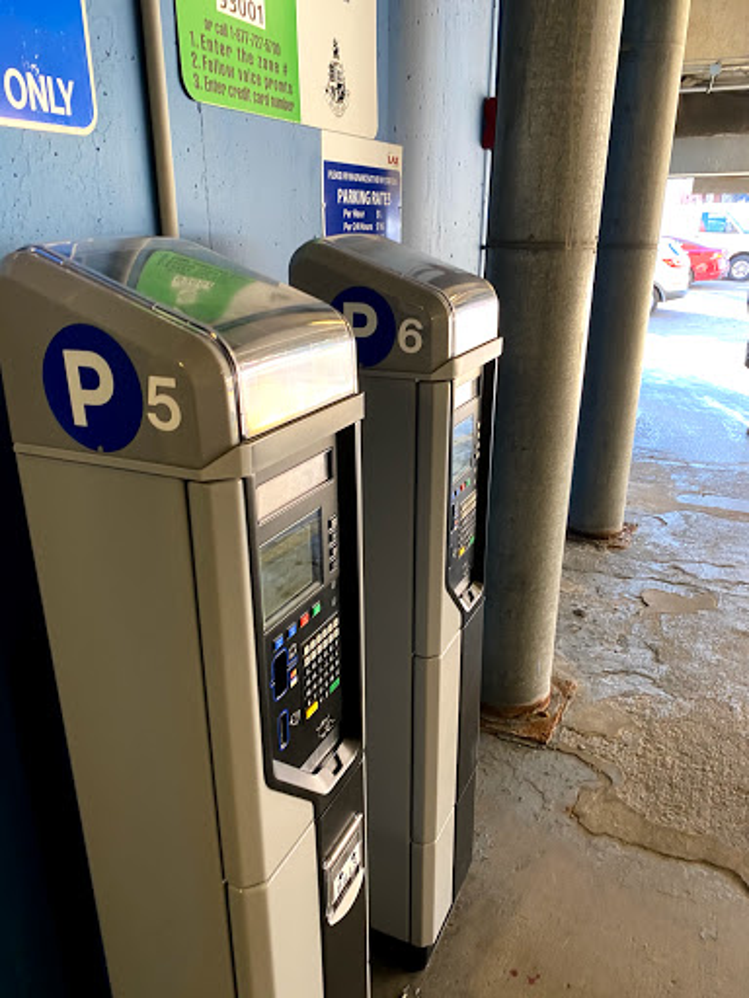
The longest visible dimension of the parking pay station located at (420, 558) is 1.42 metres.
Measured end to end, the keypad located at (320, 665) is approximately 0.17 metres.
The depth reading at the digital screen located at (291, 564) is 1.73 metres.
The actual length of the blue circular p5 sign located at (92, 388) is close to 0.18 metres.
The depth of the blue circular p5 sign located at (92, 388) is 1.53 metres.
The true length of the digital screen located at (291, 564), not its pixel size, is 0.19 metres.
